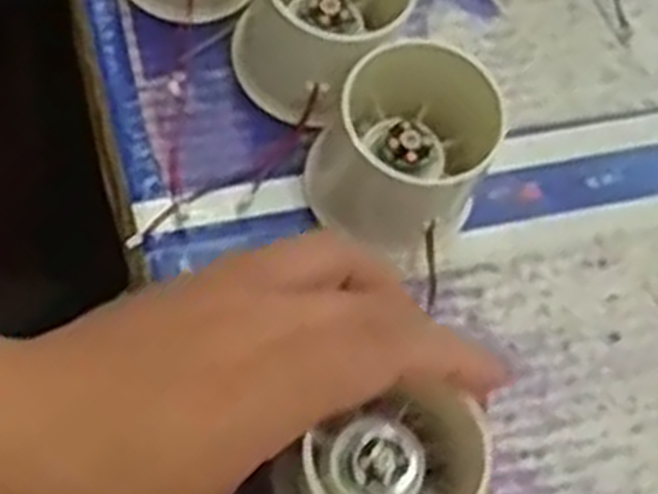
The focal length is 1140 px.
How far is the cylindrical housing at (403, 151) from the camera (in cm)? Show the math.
Edge pixels: (452, 47), (357, 242)
True size ≈ 7.2 cm
Size in pixels = √((452 − 357)² + (242 − 47)²) = 217 px
Depth = focal length × true size / size in pixels = 1140 × 7.2 / 217 = 37.8 cm
